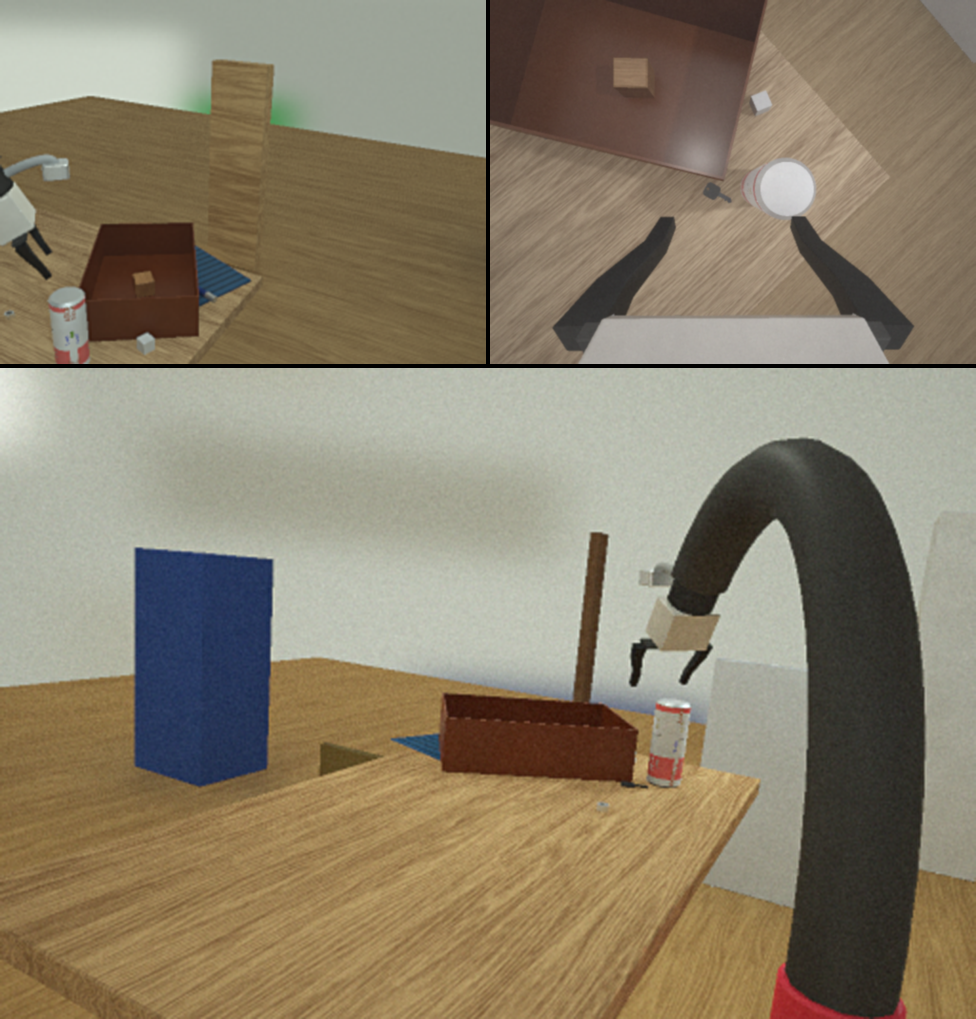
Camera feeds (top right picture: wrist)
Looking at this photo, what's the depth of the can at pixel (x=779, y=188)?
[A] 251 millimetres
[B] 175 millimetres

B

which one closer to camera, the key at pixel (x=715, y=192) or point (x=838, y=36)?
[A] the key at pixel (x=715, y=192)
[B] point (x=838, y=36)

A

farther from camera: point (x=623, y=86) or point (x=894, y=54)?
[A] point (x=894, y=54)
[B] point (x=623, y=86)

A

Who's farther from the camera here, point (x=945, y=205) or the block at pixel (x=759, y=103)?
[A] point (x=945, y=205)
[B] the block at pixel (x=759, y=103)

A

Going by depth from the camera, is the bin at pixel (x=575, y=75) the nearer one relative to point (x=894, y=248)?
[A] Yes
[B] No

A

Estimate the camera's range to point (x=741, y=157).
[A] 308 millimetres
[B] 445 millimetres
[C] 213 millimetres
[D] 643 millimetres

A

What's the range from the camera to point (x=634, y=213)?
[A] 607 millimetres
[B] 297 millimetres

B

